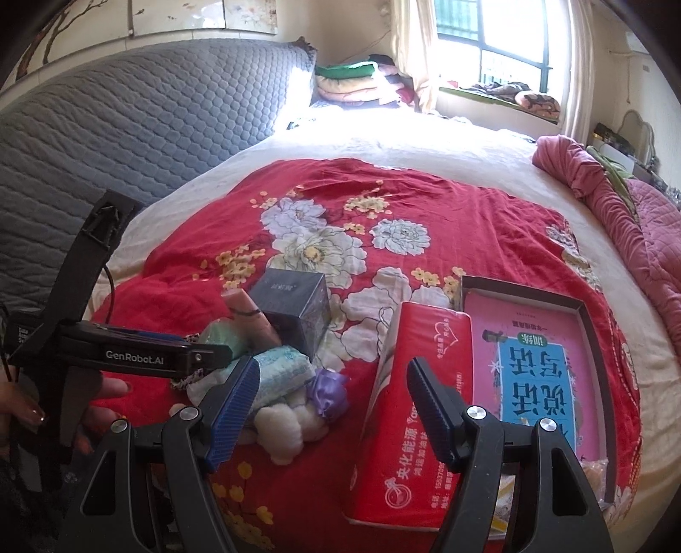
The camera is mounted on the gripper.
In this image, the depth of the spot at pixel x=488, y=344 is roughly 11 inches.
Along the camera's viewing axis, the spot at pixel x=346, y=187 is 22 inches out.
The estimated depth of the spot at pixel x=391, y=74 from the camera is 67 inches.
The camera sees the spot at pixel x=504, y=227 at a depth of 17 inches.
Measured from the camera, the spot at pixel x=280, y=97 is 43 inches away.
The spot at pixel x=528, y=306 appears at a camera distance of 12 inches.
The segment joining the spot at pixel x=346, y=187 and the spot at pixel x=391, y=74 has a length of 82 inches.
